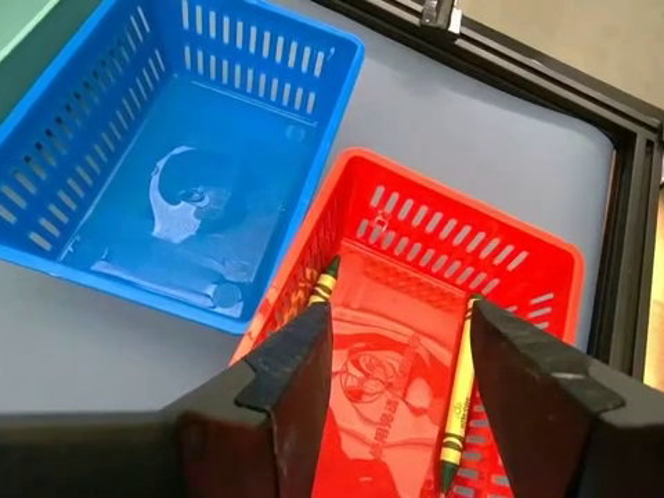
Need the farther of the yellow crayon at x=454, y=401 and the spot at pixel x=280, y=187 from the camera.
Probably the spot at pixel x=280, y=187.
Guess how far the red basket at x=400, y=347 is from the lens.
Approximately 21.5 cm.
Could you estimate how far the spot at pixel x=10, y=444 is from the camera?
3.7 cm from the camera.
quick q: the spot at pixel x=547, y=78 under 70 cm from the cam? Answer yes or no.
yes
